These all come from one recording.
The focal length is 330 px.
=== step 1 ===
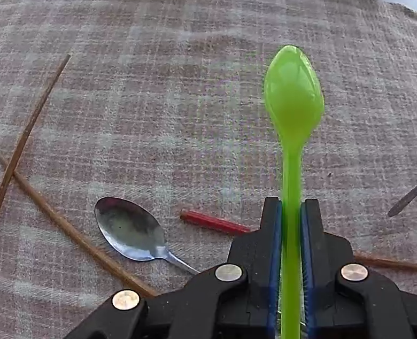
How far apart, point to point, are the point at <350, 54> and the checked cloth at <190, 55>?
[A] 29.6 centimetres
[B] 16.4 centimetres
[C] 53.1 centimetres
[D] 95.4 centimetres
[B]
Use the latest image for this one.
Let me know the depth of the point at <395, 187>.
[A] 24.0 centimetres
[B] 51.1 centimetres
[A]
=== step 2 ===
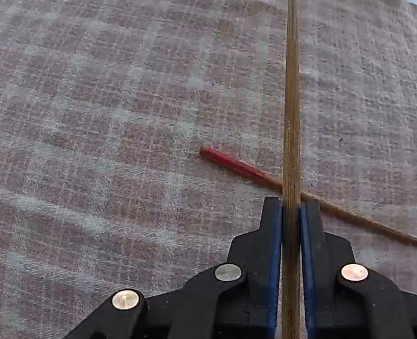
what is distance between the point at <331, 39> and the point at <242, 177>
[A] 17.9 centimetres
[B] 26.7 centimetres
[A]
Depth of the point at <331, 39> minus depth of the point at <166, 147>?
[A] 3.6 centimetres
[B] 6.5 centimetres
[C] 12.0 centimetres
[B]
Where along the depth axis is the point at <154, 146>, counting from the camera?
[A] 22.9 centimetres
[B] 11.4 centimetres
[A]
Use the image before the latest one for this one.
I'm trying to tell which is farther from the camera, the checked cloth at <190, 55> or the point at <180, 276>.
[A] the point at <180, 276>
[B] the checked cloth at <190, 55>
[B]
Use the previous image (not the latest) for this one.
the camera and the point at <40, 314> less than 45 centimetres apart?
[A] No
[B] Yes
[B]
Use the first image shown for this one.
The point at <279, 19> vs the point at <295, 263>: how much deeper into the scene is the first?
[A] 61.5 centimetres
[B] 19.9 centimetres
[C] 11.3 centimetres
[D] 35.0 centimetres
[B]
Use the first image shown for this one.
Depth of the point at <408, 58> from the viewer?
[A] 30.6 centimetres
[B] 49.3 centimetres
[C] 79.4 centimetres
[A]
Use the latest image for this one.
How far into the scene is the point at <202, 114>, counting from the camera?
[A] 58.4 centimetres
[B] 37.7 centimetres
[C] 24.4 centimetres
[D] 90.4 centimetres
[C]
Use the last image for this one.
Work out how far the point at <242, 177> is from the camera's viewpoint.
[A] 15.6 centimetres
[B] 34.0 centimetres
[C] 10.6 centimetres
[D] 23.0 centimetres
[D]
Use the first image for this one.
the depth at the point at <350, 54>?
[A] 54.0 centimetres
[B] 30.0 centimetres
[B]
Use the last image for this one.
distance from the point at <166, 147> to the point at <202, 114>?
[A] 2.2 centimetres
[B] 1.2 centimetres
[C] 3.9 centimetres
[C]
